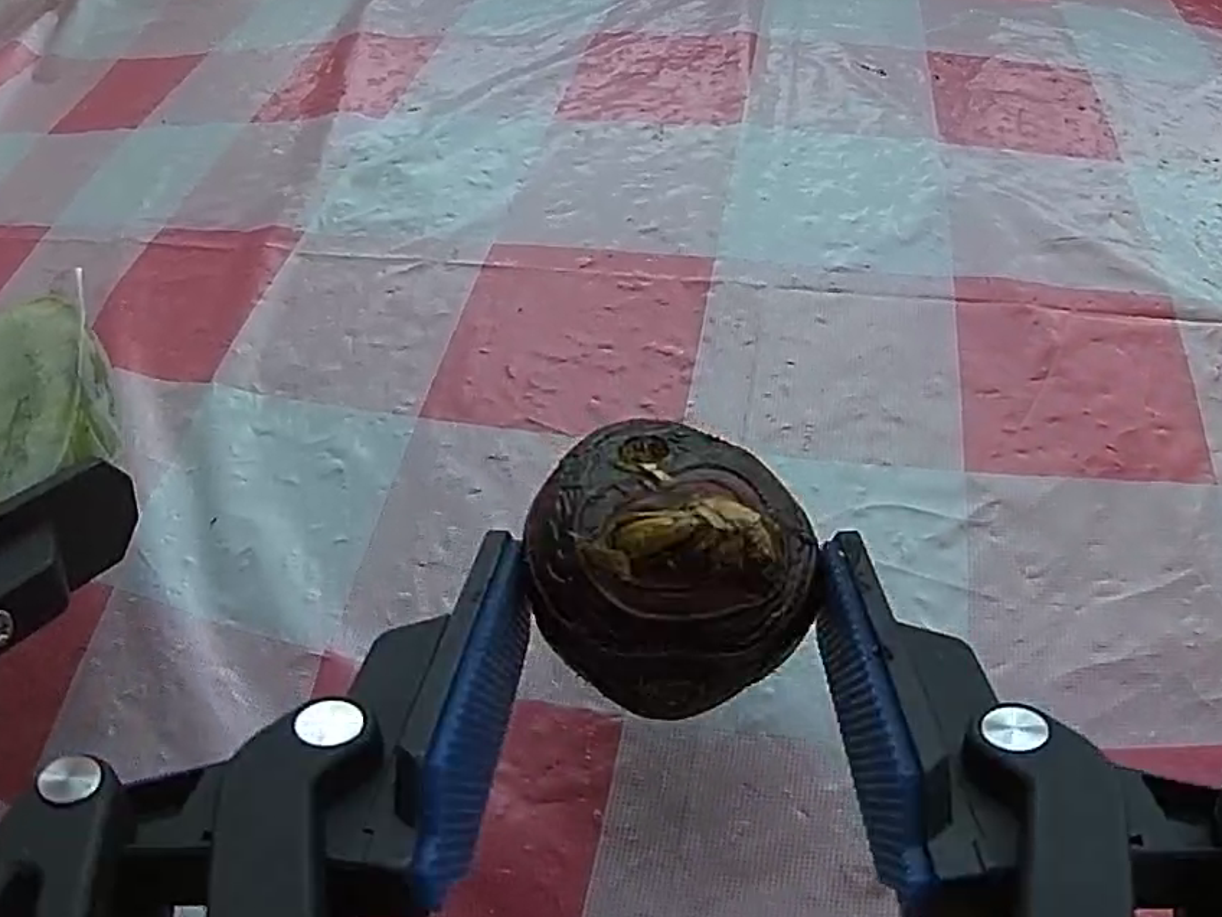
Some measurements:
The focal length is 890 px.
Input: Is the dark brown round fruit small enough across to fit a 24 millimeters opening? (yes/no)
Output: No
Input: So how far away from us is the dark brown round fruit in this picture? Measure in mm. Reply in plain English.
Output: The dark brown round fruit lies at roughly 106 millimeters from the camera.
